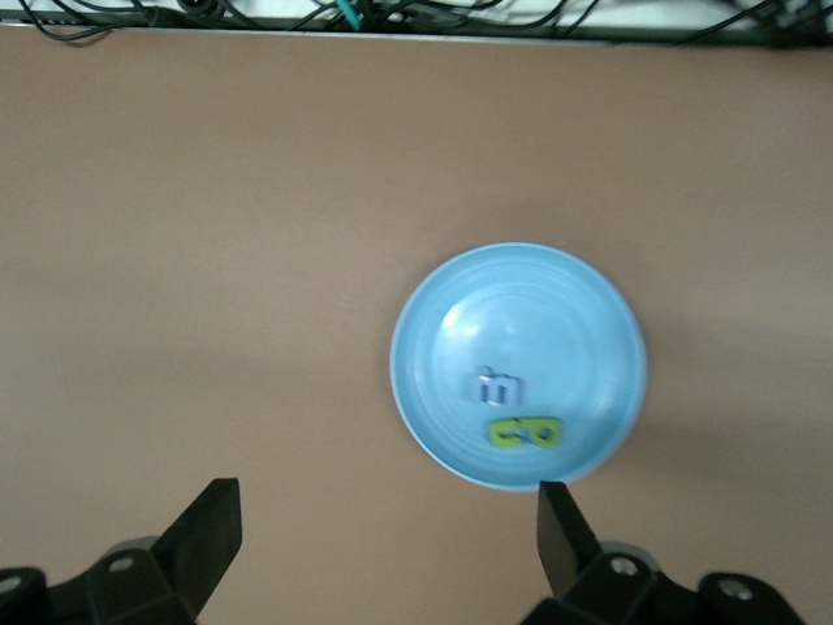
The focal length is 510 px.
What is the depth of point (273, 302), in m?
0.466
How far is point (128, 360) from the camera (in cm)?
49.1
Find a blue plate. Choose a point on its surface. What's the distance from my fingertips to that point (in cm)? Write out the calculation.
Where the fingertips would meet: at (389, 508), depth ~ 16.4 cm
Blue plate: at (518, 365), depth ~ 42.6 cm
Forward = object depth - fingertip depth = 42.6 - 16.4 = 26.2 cm
Right of the fingertips ~ 9.3 cm
Down from the fingertips ~ -2.3 cm
Total distance = sqrt(forward**2 + right**2 + down**2) = sqrt(26.2**2 + 9.3**2 + (-2.3)**2) = 27.9 cm
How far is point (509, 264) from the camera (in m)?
0.417
